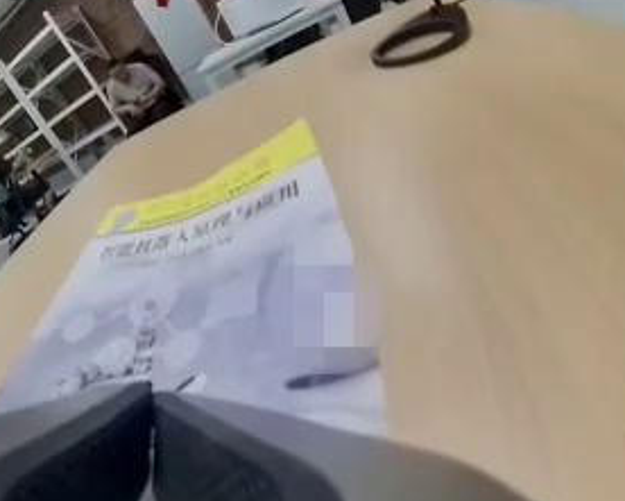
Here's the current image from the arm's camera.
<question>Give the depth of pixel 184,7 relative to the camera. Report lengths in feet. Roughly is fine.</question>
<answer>8</answer>
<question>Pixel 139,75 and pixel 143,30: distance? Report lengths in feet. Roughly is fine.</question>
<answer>3</answer>
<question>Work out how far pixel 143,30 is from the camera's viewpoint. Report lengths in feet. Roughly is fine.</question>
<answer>10</answer>
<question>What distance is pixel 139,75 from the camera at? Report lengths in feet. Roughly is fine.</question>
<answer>9</answer>
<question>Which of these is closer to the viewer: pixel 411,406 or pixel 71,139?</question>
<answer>pixel 411,406</answer>
